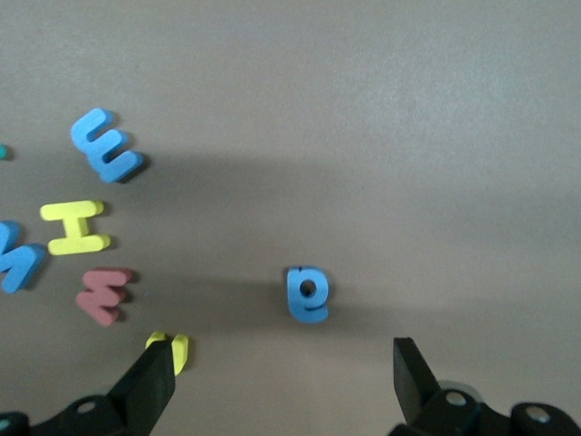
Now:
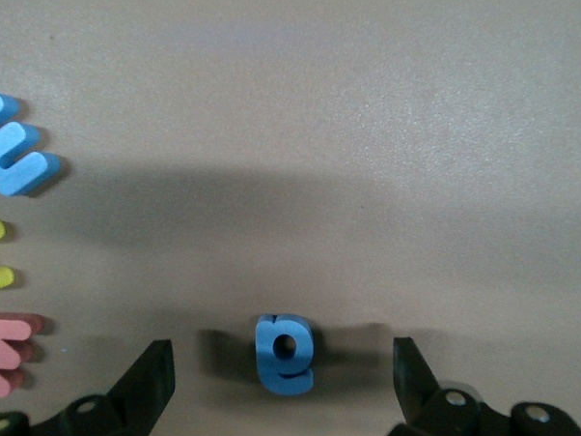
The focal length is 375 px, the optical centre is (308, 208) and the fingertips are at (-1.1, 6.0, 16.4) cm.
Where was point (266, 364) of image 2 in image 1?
[294, 301]
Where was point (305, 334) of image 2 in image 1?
[323, 280]
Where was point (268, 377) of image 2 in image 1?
[296, 310]
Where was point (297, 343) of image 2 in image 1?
[317, 286]
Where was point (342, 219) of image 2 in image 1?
[348, 197]
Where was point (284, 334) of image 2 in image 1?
[307, 279]
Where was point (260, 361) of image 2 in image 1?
[290, 299]
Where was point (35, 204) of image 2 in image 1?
[125, 188]
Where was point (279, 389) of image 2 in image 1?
[303, 318]
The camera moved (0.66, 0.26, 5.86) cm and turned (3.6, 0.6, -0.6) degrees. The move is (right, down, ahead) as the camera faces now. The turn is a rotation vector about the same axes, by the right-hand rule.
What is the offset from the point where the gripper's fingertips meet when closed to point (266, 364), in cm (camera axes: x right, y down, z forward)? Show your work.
Same point in image 1: (294, 301)
Lens distortion: small
Corrected for the turn = (294, 301) rotated by (-3.6, -0.6, 0.6) degrees = (289, 326)
Parallax in y = 326 - 364 = -38 px
Pixels from centre = 326 - 208 = 118 px
Depth = (focal length × move down - pixels from centre × move ahead) / parallax = (375 × 0.26 - 118 × 5.86) / (-38) = (97.5 - 691.48) / (-38) = -593.98 / (-38) = 15.6 cm
Right of the camera = (x - centre x) × depth / focal length = (266 - 308) × 15.6 / 375 = -1.7 cm
Down from the camera = (y - centre y) × depth / focal length = (364 - 208) × 15.6 / 375 = 6.5 cm
Offset = (right, down, depth) - fingertips = (-1.7, 6.5, 15.6) - (-1.1, 6.0, 16.4) = (-0.6, 0.5, -0.8) cm
Would the fingertips close on that exact spot? yes
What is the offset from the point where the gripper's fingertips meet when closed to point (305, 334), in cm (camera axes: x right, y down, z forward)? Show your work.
Same point in image 1: (323, 280)
Lens distortion: small
Corrected for the turn = (323, 280) rotated by (-3.6, -0.6, 0.6) degrees = (318, 305)
Parallax in y = 305 - 334 = -29 px
Pixels from centre = 305 - 208 = 97 px
Depth = (focal length × move down - pixels from centre × move ahead) / parallax = (375 × 0.26 - 97 × 5.86) / (-29) = (97.5 - 568.42) / (-29) = -470.92 / (-29) = 16.2 cm
Right of the camera = (x - centre x) × depth / focal length = (305 - 308) × 16.2 / 375 = -0.1 cm
Down from the camera = (y - centre y) × depth / focal length = (334 - 208) × 16.2 / 375 = 5.4 cm
Offset = (right, down, depth) - fingertips = (-0.1, 5.4, 16.2) - (-1.1, 6.0, 16.4) = (1.0, -0.6, -0.2) cm
Would the fingertips close on that exact spot? yes
